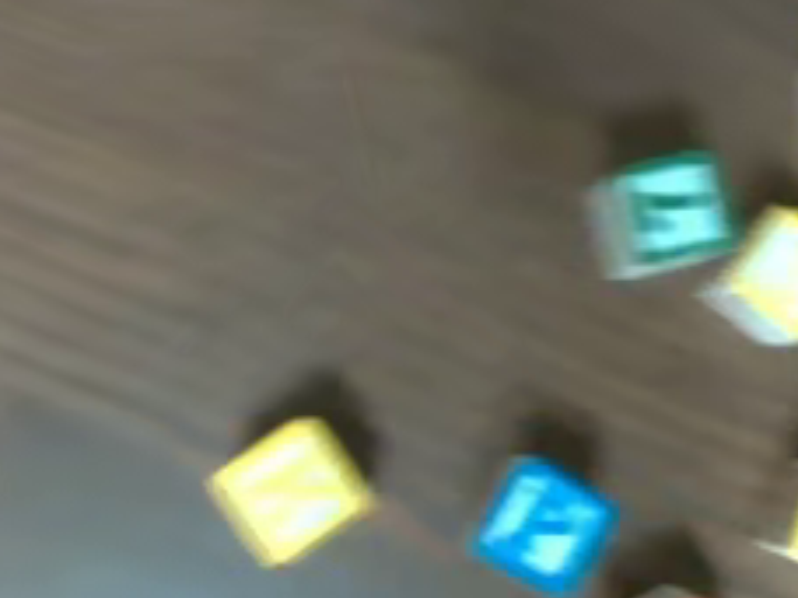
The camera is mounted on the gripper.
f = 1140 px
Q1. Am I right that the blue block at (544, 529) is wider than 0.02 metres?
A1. Yes

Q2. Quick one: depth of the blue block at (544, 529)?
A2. 13 inches

